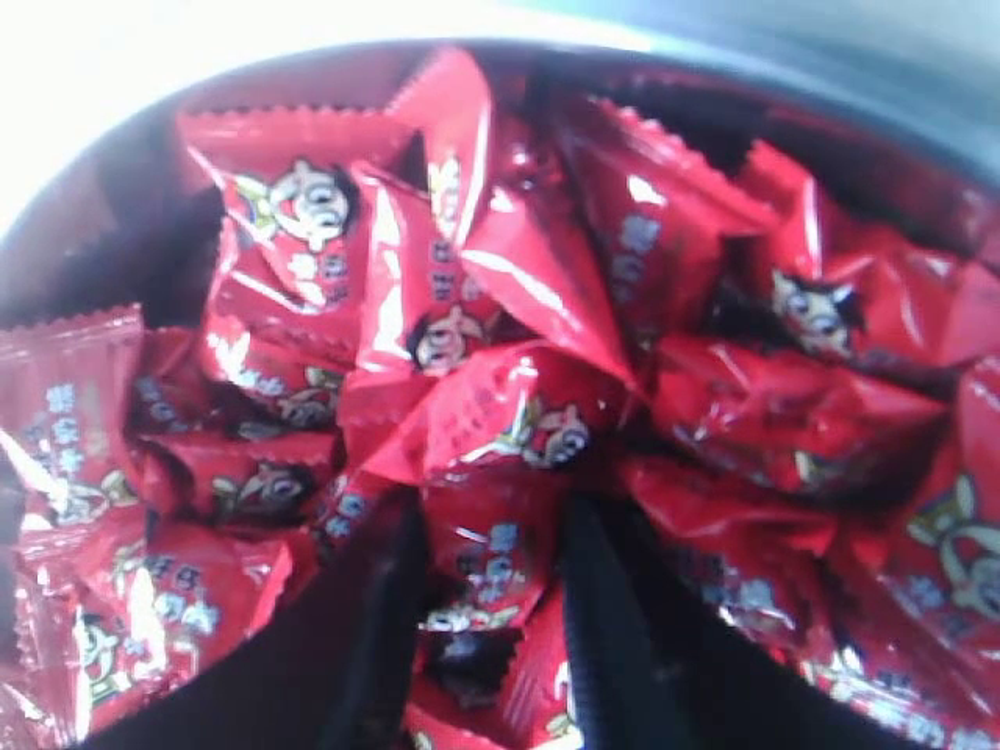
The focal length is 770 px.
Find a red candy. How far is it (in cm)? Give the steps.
Position in the image: (800, 425)
Edges: (765, 485), (808, 358)
Size in the image = sqrt((808 - 765)**2 + (485 - 358)**2) = 134 px
Real size ~ 1.7 cm
Distance = focal length * real size / size in the image = 770 * 1.7 / 134 = 9.8 cm
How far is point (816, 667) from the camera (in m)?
0.10
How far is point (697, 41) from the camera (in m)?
0.07
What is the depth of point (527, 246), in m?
0.09
